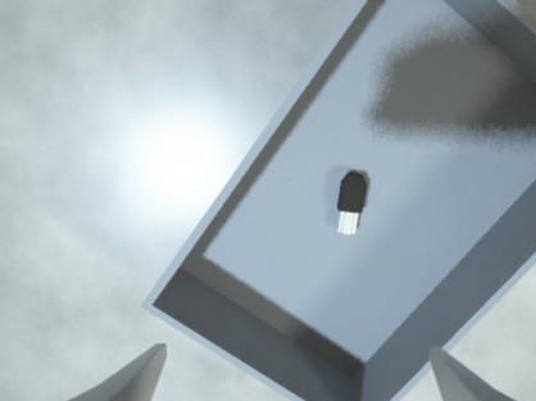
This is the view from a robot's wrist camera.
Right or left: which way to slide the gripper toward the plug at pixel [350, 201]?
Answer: The side of the gripper that the plug at pixel [350, 201] is on is the right.
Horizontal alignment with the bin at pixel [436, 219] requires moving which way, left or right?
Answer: In the photo, the bin at pixel [436, 219] is found to the right of the gripper.
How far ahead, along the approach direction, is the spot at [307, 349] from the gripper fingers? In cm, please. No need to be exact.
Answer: The along-axis distance from the fingertips to the spot at [307, 349] works out to 20 centimetres.
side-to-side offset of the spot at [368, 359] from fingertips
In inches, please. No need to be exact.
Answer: For the fingers to line up with the spot at [368, 359], the hand should shift 2 inches right.
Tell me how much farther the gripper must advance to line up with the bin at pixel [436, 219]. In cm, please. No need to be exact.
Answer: Only counting the approach direction, the bin at pixel [436, 219] is forward of the fingertip plane by 20 centimetres.
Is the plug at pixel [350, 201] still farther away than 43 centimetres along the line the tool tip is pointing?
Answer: no
